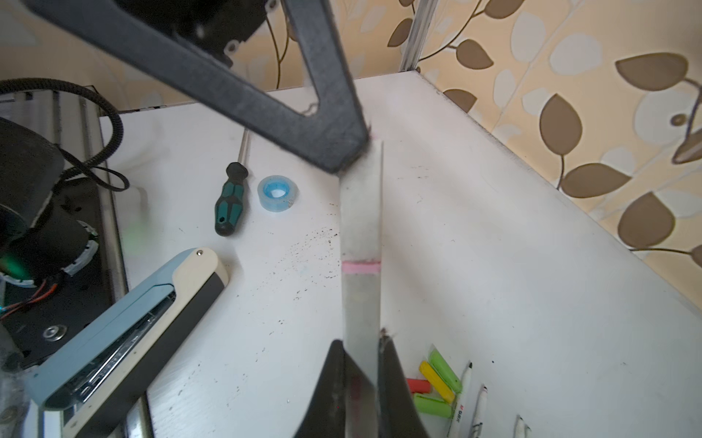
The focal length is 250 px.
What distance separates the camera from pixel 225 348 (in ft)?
0.820

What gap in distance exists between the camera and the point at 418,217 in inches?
15.75

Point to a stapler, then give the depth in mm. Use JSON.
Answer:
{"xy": [125, 315], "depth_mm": 218}

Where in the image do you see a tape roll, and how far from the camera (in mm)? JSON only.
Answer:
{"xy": [278, 192], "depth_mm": 370}

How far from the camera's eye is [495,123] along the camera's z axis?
2.004 feet

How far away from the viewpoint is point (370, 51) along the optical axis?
26.28 inches

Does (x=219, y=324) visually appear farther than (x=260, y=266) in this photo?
No

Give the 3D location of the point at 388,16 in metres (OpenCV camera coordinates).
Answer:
(0.073, -0.468, 0.627)

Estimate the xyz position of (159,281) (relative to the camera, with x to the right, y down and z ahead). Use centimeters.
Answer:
(-19.5, 6.3, 23.9)

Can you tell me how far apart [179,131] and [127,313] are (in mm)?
290

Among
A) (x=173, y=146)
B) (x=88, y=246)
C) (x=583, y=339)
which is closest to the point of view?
(x=88, y=246)

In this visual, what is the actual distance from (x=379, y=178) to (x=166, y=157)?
0.422 metres

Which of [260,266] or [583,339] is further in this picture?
[583,339]

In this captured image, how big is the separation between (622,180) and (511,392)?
44.1cm

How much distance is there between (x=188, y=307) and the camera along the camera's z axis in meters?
0.232

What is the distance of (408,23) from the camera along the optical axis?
674 mm

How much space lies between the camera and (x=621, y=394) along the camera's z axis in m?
0.303

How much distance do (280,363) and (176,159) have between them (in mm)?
316

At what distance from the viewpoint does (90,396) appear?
18.2 centimetres

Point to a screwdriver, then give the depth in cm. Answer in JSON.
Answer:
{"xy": [230, 201], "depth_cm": 31.0}
